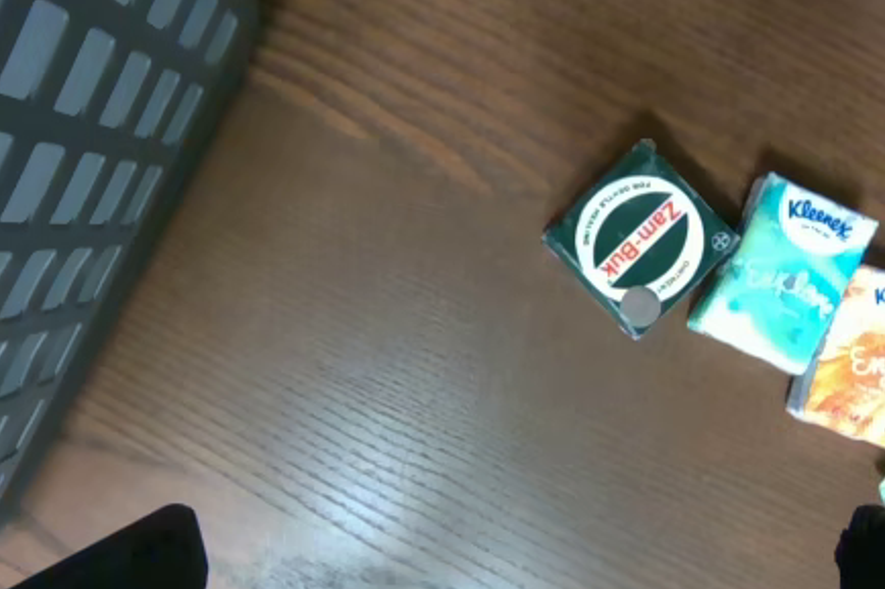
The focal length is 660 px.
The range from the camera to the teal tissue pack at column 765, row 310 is 280 mm.
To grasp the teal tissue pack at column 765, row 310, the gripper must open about 48 mm.
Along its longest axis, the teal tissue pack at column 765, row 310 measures 73 mm.
